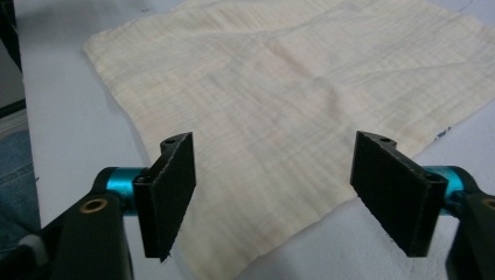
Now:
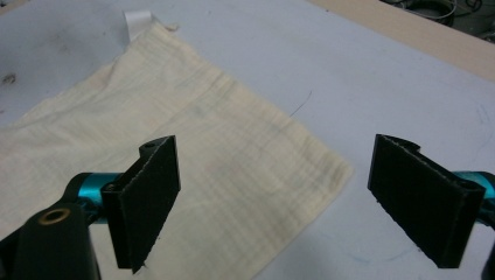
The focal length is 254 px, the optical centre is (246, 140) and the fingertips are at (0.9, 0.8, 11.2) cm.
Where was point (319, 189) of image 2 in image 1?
out of view
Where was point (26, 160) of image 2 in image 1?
[178, 39]
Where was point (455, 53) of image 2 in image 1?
out of view
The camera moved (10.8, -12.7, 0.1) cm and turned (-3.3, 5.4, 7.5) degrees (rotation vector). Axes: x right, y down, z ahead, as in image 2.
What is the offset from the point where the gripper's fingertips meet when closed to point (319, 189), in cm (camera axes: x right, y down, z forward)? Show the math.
Match in image 1: out of view, so can't triangulate
Depth by eye ≈ 19.4 cm
Right of the camera = (x − centre x) × depth ÷ focal length = (319 − 246) × 19.4 ÷ 254 = 5.6 cm
Down from the camera = (y − centre y) × depth ÷ focal length = (189 − 140) × 19.4 ÷ 254 = 3.7 cm
Offset = (right, down, depth) − fingertips = (5.6, 3.7, 19.4) − (0.9, 0.8, 11.2) = (4.7, 2.9, 8.2) cm
Between the fingers? no
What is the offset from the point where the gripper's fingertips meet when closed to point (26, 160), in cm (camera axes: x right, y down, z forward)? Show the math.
Match in image 1: (178, 39)
Lens distortion: small
With the camera's turn undone = (178, 39) rotated by (3.3, -5.4, -7.5) degrees = (135, 30)
Parallax in y = 30 − 160 = -130 px
Pixels from centre = 30 − 140 = -110 px
Depth = (focal length × move down − pixels from centre × move ahead) ÷ parallax = (254 × (-12.7) − (-110) × 0.1) ÷ (-130) = (-3225.8 − (-11)) ÷ (-130) = -3214.8 ÷ (-130) = 24.7 cm
Right of the camera ≈ -21.6 cm
Down from the camera ≈ 2.0 cm
Offset = (right, down, depth) − fingertips = (-21.6, 2.0, 24.7) − (0.9, 0.8, 11.2) = (-22.5, 1.2, 13.5) cm
Between the fingers? no
